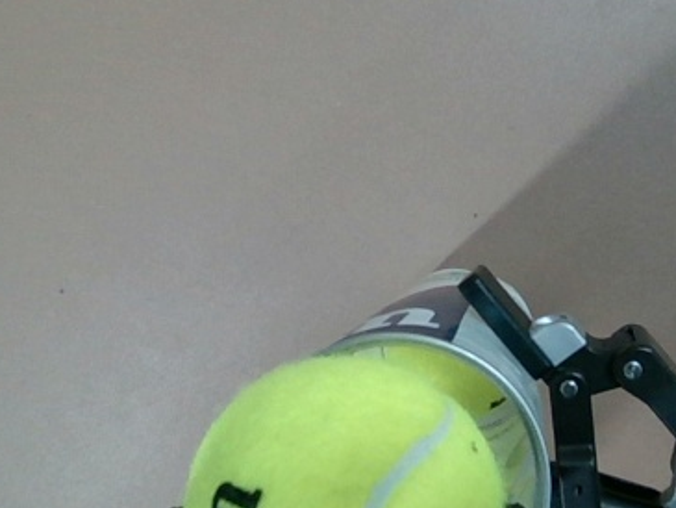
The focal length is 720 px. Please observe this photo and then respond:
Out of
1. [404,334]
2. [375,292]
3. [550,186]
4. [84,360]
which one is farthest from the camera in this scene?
[84,360]

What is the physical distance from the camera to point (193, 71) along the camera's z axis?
386mm

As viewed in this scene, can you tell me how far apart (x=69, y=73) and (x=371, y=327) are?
10.24 inches

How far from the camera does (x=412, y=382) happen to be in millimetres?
139

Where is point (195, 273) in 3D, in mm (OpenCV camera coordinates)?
(-78, 11, 404)

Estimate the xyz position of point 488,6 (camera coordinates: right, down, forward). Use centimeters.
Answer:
(7.4, -12.1, 34.8)

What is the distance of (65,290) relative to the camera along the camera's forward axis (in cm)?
42.3

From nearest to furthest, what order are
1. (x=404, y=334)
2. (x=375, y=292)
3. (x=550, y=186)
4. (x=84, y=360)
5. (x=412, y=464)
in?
(x=412, y=464) < (x=404, y=334) < (x=550, y=186) < (x=375, y=292) < (x=84, y=360)

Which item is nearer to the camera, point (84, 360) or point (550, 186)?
point (550, 186)

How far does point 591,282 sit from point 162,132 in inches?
9.48

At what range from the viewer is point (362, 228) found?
1.248 ft

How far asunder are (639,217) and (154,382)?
0.282 m

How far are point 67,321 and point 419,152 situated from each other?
226mm

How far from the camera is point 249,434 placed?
0.129m

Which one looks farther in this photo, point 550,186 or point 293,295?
point 293,295

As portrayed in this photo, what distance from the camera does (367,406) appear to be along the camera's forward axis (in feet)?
0.426

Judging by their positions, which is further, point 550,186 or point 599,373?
point 550,186

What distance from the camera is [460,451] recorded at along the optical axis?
12.9 centimetres

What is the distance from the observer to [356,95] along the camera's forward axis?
14.56 inches

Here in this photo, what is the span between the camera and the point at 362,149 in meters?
0.374

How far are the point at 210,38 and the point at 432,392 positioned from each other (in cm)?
29.2

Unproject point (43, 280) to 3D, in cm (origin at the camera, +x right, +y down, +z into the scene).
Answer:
(-16.9, 1.6, 42.5)

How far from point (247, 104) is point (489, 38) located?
0.424ft
